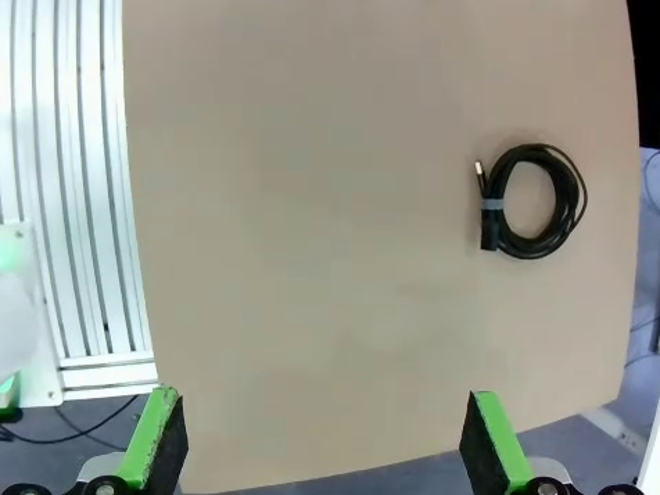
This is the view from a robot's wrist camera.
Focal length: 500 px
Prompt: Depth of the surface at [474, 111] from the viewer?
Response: 49.6 cm

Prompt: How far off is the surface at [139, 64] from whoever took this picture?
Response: 41.4 cm

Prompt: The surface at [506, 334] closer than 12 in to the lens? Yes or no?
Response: no

